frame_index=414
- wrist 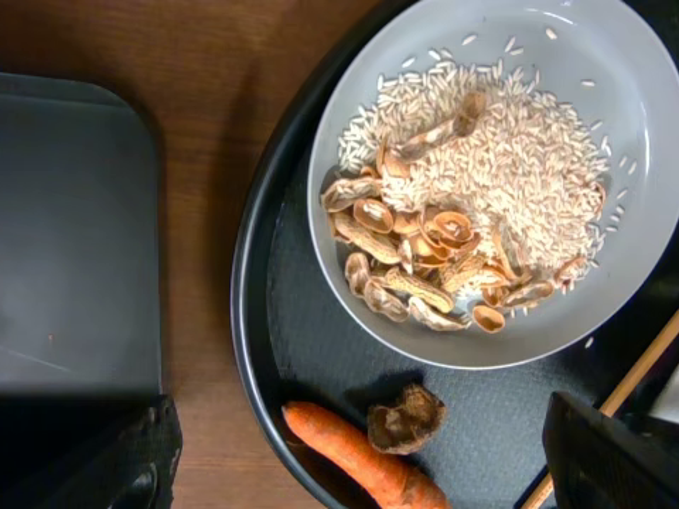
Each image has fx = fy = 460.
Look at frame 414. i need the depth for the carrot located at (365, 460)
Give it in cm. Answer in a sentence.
Its depth is about 24.5 cm.
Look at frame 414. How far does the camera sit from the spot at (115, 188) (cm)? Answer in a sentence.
It's about 21.5 cm away.
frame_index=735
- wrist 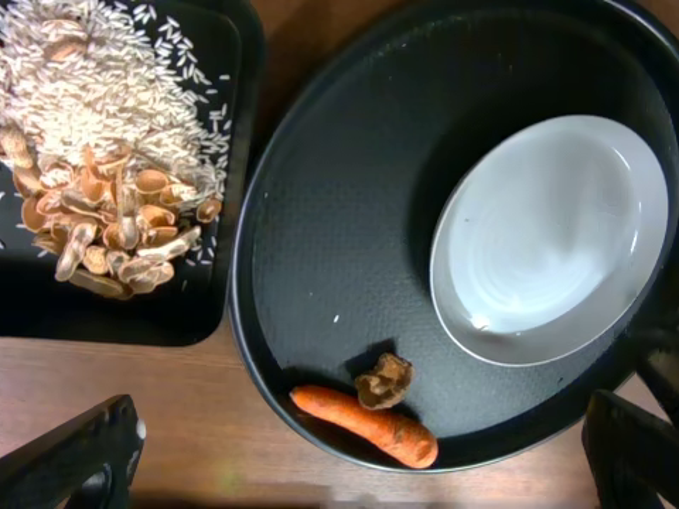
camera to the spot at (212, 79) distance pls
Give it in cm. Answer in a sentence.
It's about 25.0 cm away.
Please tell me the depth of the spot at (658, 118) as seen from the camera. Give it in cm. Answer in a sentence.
The depth is 30.9 cm.
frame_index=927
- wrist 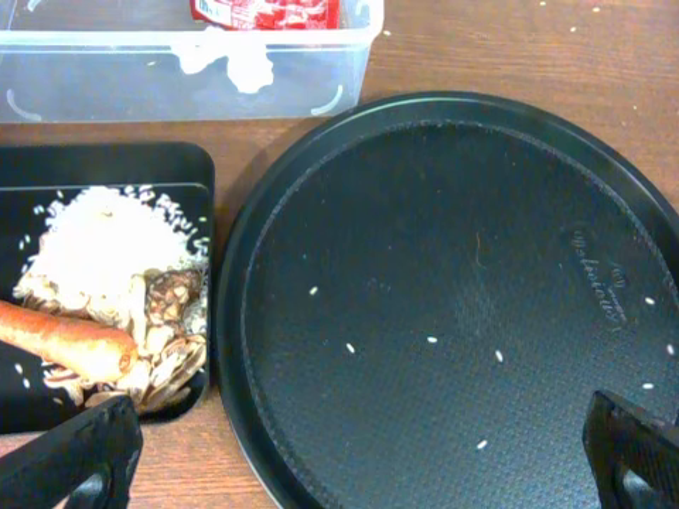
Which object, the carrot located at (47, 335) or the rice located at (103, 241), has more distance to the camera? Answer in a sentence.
The rice is the farther one.
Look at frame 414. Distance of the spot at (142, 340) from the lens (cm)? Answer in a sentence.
The depth is 23.6 cm.
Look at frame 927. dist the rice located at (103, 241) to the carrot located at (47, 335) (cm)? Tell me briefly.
Straight line: 7.6 cm.
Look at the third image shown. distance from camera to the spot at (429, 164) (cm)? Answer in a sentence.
It's 36.8 cm away.
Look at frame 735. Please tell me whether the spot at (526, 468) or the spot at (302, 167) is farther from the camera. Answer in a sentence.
That's the spot at (526, 468).
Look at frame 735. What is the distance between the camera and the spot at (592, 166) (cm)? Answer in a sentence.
That's 30.8 cm.
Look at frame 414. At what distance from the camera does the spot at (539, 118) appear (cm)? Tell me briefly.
Somewhere near 21.2 cm.
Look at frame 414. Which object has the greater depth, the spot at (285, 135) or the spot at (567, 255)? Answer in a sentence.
The spot at (567, 255) is the farther one.
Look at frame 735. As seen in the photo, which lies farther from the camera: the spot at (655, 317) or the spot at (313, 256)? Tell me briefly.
The spot at (655, 317), I'd say.
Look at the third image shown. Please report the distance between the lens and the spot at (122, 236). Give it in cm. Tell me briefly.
Roughly 33.0 cm.
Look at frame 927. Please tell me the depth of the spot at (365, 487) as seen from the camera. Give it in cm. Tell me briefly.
28.0 cm from the camera.
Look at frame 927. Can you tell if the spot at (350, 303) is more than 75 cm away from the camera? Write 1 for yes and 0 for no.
0
